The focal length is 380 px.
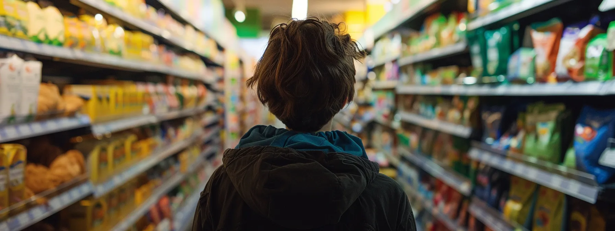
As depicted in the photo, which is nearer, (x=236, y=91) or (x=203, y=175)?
(x=203, y=175)

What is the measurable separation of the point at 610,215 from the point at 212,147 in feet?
16.2

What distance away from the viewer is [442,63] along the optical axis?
364cm

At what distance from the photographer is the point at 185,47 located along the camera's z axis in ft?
12.6

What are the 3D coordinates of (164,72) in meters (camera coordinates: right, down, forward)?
(-1.22, -0.36, 3.26)

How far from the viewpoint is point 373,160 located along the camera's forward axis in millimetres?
4797

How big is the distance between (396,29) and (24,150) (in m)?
3.70

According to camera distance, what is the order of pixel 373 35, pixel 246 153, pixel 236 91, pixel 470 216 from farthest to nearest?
pixel 236 91
pixel 373 35
pixel 470 216
pixel 246 153

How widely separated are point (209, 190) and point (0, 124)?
0.93 meters

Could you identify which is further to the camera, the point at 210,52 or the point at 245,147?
the point at 210,52

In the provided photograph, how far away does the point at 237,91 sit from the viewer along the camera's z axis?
23.4 ft

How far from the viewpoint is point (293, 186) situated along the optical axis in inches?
34.9

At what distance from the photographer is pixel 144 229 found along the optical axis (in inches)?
120

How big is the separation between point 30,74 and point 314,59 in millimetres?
1268

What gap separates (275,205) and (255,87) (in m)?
0.53

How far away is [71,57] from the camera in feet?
5.81

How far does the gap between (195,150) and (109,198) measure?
2238mm

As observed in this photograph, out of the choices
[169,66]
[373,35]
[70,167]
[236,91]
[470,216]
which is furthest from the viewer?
[236,91]

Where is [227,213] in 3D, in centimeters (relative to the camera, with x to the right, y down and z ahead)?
(-21, 26, 102)

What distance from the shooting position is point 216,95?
586cm

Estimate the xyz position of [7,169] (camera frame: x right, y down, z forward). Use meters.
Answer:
(-1.14, 0.21, 1.46)

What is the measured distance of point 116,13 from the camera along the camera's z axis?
2.21 metres

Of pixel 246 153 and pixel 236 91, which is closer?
pixel 246 153
